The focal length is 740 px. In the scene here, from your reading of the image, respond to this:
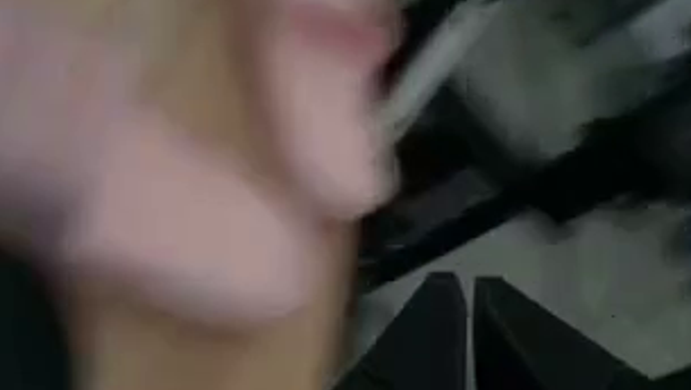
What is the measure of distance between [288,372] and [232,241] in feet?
0.26

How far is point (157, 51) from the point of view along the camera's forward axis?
1.422ft

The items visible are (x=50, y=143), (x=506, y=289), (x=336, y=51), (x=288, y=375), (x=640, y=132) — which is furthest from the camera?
(x=640, y=132)

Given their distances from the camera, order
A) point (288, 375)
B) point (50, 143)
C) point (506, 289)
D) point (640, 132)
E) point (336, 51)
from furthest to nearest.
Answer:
point (640, 132), point (336, 51), point (288, 375), point (50, 143), point (506, 289)

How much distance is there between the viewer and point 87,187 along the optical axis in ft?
1.02

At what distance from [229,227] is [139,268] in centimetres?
5.5

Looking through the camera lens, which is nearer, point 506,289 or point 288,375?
point 506,289

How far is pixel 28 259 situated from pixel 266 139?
0.20 metres

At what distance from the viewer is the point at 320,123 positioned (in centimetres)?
46.3

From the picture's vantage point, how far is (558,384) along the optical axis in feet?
0.23

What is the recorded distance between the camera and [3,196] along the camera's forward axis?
0.28 meters

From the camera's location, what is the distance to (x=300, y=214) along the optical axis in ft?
1.47

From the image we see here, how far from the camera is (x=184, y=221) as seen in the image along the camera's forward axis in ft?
1.13

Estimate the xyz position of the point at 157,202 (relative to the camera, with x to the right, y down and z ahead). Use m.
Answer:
(-0.084, 0.003, 0.337)

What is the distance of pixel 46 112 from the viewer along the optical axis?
12.16 inches

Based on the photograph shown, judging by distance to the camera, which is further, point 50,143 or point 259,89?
point 259,89

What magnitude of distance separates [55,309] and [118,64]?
13.7 cm

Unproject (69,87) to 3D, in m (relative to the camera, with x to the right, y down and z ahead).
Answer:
(-0.119, -0.047, 0.325)

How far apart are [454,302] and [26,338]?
19.9cm

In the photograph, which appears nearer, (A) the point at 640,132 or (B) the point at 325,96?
(B) the point at 325,96

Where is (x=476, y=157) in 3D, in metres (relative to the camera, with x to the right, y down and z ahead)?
(0.127, -0.036, 0.696)

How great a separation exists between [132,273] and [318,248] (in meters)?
0.15

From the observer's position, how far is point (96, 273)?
0.31 m
